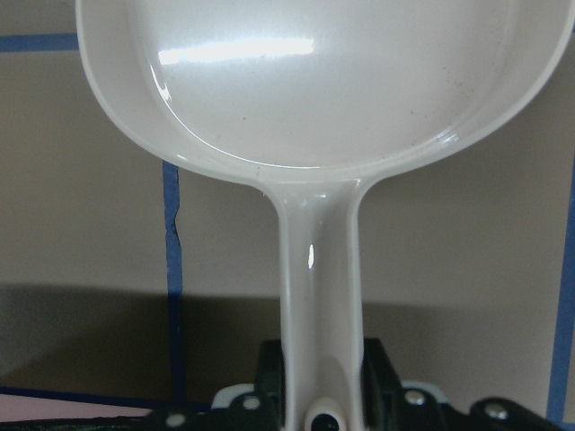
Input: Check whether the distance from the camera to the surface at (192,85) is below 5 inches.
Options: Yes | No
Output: No
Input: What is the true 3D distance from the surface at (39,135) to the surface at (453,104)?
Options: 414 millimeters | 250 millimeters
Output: 250 millimeters
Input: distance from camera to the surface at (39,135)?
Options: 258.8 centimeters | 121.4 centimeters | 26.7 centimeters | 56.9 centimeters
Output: 26.7 centimeters
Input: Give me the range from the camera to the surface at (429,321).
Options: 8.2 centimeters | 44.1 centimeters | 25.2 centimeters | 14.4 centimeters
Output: 25.2 centimeters
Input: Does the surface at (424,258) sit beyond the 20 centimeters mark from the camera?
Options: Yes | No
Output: Yes
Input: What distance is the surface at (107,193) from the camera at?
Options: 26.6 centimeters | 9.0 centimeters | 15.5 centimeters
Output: 26.6 centimeters
